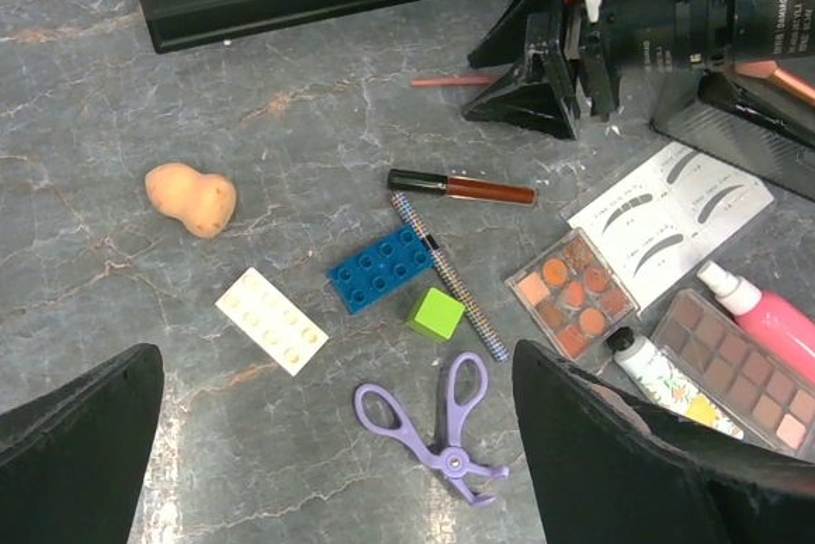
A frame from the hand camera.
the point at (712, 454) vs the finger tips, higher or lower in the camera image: lower
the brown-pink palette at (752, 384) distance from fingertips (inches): 15.5
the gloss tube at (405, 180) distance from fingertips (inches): 10.5
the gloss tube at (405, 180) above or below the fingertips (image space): above
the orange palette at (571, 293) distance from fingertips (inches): 11.9
